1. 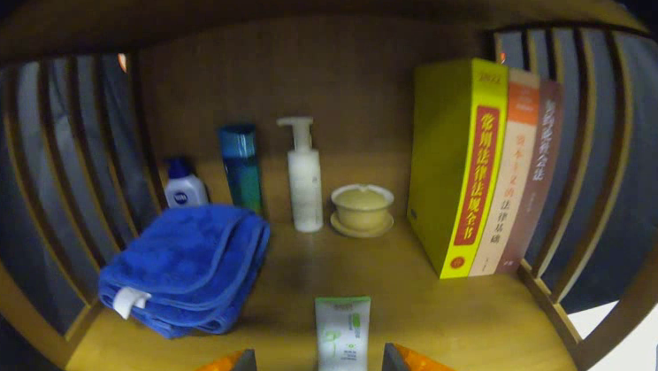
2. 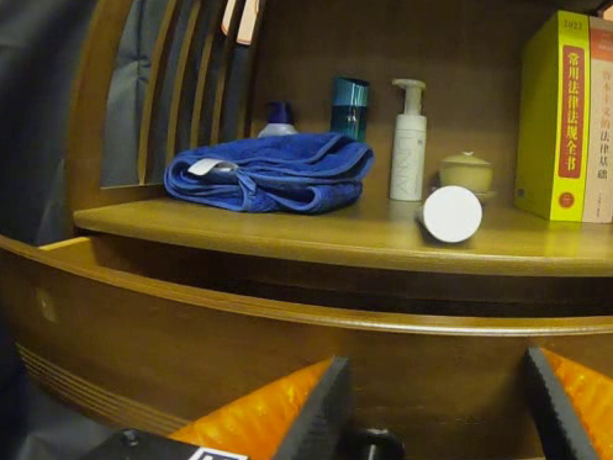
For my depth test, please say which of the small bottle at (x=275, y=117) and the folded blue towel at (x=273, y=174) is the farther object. The small bottle
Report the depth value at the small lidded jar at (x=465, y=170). 18.8 inches
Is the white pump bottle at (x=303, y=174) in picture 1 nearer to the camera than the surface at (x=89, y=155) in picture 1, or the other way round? The surface at (x=89, y=155) in picture 1
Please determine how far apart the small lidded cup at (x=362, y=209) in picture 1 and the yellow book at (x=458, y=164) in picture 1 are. 6.2 inches
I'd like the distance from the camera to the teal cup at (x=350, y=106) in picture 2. 21.7 inches
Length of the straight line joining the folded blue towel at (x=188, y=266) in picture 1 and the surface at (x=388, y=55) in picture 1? 16.0 inches
